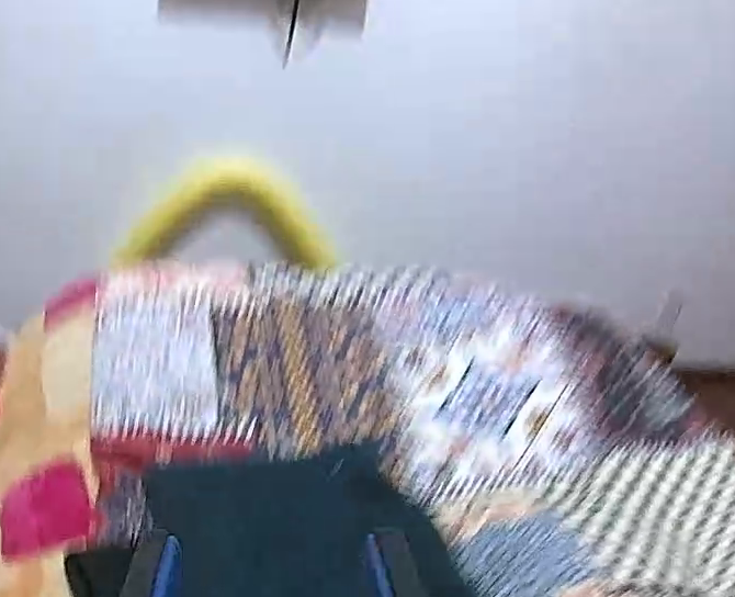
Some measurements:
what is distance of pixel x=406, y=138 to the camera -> 1.43 metres.
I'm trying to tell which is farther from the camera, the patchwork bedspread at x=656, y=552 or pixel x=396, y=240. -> Pixel x=396, y=240.
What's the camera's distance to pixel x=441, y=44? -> 1.35 metres.
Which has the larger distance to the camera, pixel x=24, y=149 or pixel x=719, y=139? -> Pixel x=719, y=139.
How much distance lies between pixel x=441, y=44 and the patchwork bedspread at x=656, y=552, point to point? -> 1.14 metres.
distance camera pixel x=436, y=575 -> 0.40 metres.
